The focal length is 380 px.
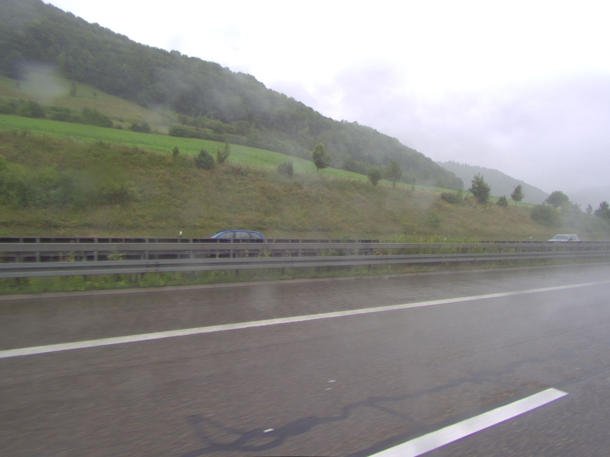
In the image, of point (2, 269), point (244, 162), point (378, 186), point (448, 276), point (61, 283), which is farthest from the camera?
point (378, 186)

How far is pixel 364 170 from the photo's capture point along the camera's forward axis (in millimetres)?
61935

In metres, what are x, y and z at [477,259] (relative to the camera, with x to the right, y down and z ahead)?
(7.85, 1.36, 17.28)

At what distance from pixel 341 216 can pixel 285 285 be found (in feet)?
109

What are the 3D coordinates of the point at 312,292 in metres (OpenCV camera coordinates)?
(0.23, 2.01, 12.18)

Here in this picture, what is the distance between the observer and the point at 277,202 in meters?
43.1

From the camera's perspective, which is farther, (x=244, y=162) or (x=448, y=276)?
(x=244, y=162)

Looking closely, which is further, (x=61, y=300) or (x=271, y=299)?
(x=271, y=299)

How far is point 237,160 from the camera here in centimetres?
5341

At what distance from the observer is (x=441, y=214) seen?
58.4 meters

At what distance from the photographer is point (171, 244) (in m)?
10.00

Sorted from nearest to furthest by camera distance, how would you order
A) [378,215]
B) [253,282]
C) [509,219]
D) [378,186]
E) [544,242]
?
[253,282] → [544,242] → [378,215] → [378,186] → [509,219]

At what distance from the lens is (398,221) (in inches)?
1942

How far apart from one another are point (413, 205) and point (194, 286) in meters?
51.2

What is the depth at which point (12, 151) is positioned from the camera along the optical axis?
34.5 m

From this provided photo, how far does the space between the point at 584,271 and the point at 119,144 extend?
44.4m

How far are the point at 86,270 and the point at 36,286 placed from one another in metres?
1.05

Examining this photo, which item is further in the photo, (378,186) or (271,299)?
(378,186)

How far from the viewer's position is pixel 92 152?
3930cm

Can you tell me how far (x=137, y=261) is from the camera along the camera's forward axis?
9.42m

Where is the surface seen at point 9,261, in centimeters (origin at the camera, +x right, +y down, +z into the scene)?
(-641, 70, 798)

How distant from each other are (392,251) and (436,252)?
1.75 meters

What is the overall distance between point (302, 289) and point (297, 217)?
2805cm
